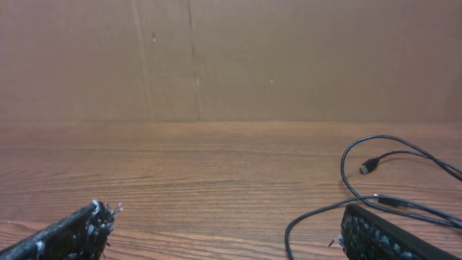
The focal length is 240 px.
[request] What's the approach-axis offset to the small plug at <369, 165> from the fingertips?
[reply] 27.9 cm
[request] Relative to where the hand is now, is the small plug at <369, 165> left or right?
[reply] right
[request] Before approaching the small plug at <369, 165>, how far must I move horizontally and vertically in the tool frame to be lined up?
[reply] 24.8 cm right and 15.8 cm down
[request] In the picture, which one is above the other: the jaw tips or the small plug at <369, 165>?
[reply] the small plug at <369, 165>
